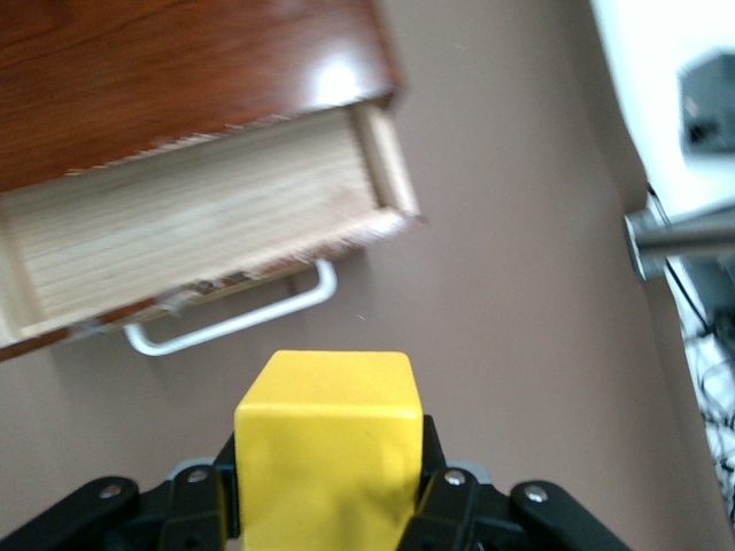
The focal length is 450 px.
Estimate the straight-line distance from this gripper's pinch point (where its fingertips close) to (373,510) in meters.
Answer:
0.041

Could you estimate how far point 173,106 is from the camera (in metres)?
0.304

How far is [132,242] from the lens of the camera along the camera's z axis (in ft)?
1.254

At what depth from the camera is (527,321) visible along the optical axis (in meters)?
0.570

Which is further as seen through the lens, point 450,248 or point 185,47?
point 450,248

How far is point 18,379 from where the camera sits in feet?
1.557

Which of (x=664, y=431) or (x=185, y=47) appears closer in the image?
(x=185, y=47)

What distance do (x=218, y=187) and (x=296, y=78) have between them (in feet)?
0.421

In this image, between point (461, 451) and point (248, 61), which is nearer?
point (248, 61)

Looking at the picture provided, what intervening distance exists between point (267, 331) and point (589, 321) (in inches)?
16.35

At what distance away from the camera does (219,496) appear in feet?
0.354

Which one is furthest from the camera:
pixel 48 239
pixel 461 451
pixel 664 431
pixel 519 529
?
pixel 664 431

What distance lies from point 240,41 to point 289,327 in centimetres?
30.8

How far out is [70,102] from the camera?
0.966ft

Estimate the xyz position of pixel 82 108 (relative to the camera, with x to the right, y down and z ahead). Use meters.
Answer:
(-0.194, -0.113, 0.295)

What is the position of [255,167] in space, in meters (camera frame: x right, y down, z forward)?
(-0.103, -0.099, 0.399)

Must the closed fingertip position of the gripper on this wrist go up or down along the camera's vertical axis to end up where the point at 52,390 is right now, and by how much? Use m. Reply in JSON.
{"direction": "down", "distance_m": 0.064}

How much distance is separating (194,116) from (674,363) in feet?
2.156

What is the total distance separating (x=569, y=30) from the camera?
1.923 ft

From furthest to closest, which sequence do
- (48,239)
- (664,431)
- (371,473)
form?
(664,431), (48,239), (371,473)

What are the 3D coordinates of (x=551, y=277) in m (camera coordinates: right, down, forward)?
(0.236, 0.000, 0.576)

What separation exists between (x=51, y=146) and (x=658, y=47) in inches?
26.88

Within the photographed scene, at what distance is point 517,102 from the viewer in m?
0.572

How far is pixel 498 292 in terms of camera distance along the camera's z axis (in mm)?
565

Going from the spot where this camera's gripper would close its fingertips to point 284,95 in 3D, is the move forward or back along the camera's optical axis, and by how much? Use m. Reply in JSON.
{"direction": "forward", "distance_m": 0.152}

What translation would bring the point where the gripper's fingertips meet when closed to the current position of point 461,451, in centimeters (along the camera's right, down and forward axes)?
(12.4, 15.8, 39.0)

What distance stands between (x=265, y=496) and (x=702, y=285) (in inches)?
26.98
